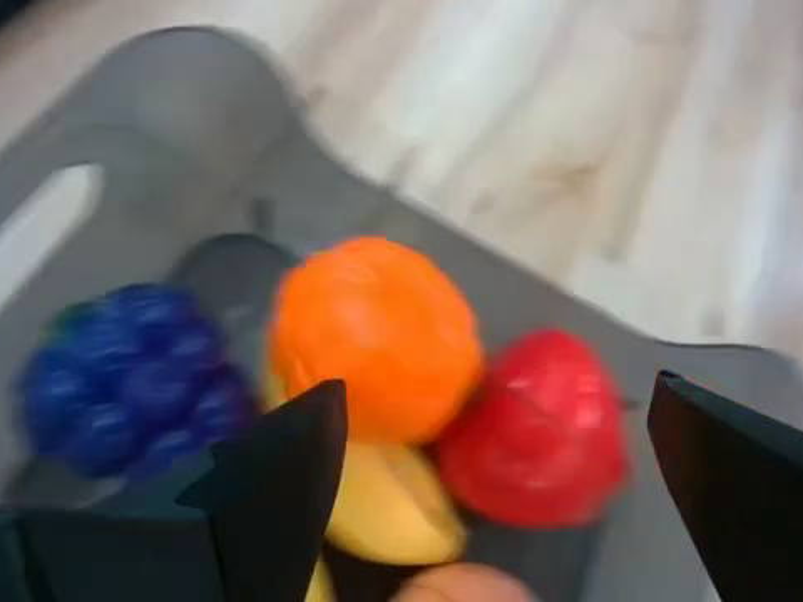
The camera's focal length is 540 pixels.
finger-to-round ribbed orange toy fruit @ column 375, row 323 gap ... 0.035 m
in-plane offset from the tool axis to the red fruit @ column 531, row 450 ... Right: 0.012 m, down: 0.029 m
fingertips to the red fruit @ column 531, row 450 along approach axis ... 0.024 m
